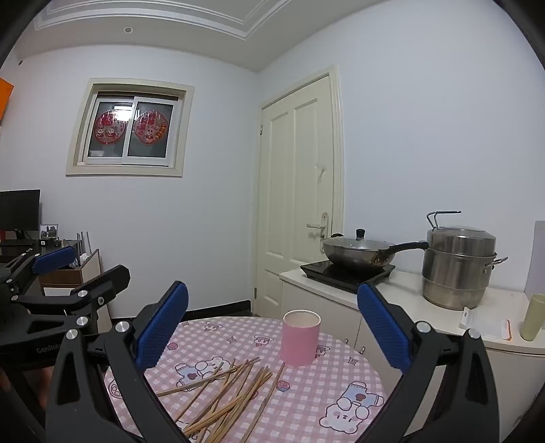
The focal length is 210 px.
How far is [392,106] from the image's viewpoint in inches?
33.58

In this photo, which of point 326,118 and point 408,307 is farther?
point 326,118

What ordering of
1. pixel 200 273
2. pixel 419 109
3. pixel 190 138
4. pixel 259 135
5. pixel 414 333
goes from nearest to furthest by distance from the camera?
pixel 414 333 < pixel 419 109 < pixel 190 138 < pixel 200 273 < pixel 259 135

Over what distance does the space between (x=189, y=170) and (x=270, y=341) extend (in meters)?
1.496

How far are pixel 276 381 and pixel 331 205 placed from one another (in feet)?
3.426

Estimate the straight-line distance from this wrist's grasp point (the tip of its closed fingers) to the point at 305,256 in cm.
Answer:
131.8

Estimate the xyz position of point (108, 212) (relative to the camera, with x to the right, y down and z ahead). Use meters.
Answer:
(-1.224, -0.076, 1.242)

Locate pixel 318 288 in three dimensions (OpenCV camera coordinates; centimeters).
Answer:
(16.5, 22.7, 69.3)

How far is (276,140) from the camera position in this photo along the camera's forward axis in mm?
1661

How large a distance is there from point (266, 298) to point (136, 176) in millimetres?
1493

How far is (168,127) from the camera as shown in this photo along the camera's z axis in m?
1.534

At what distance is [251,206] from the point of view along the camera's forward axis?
6.366 feet

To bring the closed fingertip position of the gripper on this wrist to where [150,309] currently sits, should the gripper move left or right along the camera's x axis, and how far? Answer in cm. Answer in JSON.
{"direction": "left", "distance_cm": 5.7}

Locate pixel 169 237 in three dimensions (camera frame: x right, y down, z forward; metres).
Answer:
(-0.810, 0.122, 1.540)

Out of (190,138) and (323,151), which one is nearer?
(323,151)

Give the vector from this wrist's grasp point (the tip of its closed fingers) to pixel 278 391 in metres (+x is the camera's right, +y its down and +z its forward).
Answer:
(0.012, 0.276, 0.167)

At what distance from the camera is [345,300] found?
0.586m

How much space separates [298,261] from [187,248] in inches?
35.30

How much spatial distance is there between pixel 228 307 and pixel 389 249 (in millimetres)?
1632

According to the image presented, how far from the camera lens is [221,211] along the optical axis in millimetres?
1787

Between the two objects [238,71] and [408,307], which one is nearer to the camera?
[408,307]

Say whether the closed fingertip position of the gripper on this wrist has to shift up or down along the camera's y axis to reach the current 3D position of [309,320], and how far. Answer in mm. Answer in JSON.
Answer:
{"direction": "down", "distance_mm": 181}

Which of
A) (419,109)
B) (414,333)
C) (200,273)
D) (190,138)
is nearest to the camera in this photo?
(414,333)

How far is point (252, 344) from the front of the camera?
457 millimetres

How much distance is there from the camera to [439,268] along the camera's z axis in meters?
0.470

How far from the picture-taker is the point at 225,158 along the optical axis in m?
1.771

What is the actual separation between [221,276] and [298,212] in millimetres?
918
